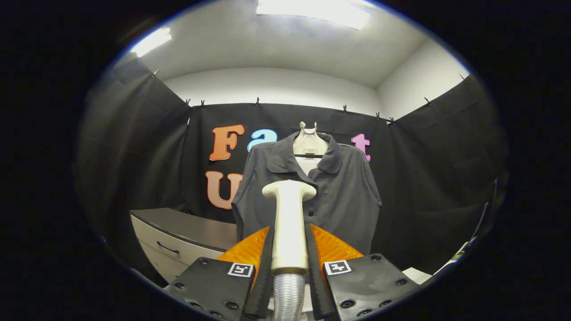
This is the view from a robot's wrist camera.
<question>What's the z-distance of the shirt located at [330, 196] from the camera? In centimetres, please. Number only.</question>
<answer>40.8</answer>
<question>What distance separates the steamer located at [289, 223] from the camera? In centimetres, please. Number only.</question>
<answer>13.1</answer>
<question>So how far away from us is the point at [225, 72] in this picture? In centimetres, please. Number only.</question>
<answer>154.5</answer>
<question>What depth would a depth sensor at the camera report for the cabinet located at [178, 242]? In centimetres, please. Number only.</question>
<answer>32.9</answer>
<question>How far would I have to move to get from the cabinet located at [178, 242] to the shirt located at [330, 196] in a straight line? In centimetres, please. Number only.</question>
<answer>55.6</answer>
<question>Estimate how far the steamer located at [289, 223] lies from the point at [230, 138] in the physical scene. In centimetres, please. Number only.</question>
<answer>118.4</answer>
